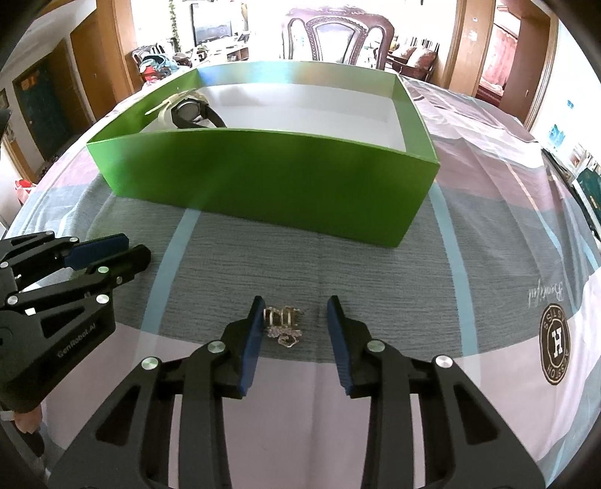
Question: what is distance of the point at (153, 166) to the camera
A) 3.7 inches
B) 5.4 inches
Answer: B) 5.4 inches

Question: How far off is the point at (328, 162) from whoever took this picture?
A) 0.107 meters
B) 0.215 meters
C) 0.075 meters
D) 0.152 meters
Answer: A) 0.107 meters

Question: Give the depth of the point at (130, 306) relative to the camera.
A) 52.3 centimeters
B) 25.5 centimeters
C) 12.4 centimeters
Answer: C) 12.4 centimeters

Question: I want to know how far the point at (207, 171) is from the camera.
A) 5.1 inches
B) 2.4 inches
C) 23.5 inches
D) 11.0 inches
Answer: A) 5.1 inches

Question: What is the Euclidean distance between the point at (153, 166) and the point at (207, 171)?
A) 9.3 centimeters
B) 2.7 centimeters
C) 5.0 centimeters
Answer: C) 5.0 centimeters

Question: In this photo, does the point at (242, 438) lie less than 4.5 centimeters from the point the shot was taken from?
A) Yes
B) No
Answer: B) No

